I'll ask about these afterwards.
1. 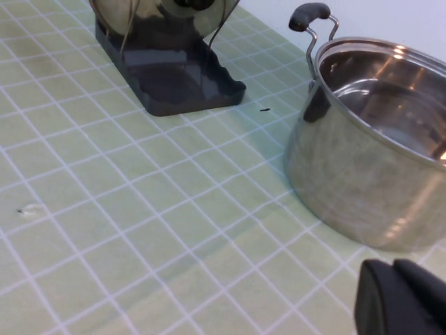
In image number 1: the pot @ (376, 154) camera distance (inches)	15.0
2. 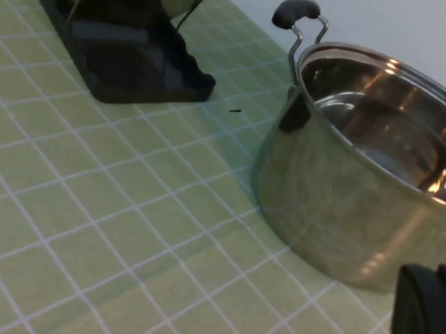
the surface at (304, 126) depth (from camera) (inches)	16.7
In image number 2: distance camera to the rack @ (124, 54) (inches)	23.1
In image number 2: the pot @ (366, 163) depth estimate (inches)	15.2
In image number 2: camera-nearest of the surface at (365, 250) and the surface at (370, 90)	surface at (365, 250)
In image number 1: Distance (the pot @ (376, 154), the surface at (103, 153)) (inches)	10.8
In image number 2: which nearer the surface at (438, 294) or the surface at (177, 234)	surface at (438, 294)
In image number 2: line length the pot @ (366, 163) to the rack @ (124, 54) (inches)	12.8
